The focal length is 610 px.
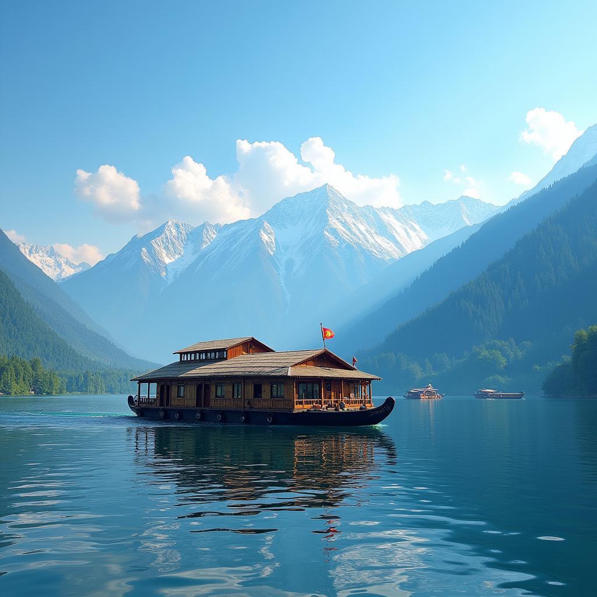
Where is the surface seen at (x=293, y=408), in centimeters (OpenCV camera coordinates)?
(-51, 1131, 6238)

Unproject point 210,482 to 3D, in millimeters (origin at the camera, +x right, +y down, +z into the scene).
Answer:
(-3812, 7992, 26344)

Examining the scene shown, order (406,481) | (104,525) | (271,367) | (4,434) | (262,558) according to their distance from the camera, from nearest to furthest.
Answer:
(262,558), (104,525), (406,481), (4,434), (271,367)

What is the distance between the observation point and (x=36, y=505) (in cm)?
2138

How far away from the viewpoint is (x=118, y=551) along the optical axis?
15.3 metres

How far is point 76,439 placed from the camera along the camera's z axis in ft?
169

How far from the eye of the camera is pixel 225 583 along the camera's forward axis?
42.7 feet

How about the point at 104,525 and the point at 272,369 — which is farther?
the point at 272,369

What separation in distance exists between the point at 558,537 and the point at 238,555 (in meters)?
8.97

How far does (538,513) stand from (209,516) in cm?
1085

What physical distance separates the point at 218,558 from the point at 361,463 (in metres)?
20.3

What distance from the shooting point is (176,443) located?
4647 centimetres

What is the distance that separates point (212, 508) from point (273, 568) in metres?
6.99

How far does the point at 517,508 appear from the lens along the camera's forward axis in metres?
21.0

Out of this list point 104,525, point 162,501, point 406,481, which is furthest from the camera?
point 406,481

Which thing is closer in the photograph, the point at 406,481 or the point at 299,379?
the point at 406,481

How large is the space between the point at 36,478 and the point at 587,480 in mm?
25327

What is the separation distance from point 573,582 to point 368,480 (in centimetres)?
1462

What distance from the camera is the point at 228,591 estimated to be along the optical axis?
41.2ft

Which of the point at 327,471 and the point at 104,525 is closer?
the point at 104,525

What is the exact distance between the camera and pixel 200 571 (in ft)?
45.3

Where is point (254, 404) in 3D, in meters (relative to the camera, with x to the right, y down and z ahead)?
(-4.81, 11.56, 66.25)

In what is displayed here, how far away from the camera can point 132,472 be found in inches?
1186
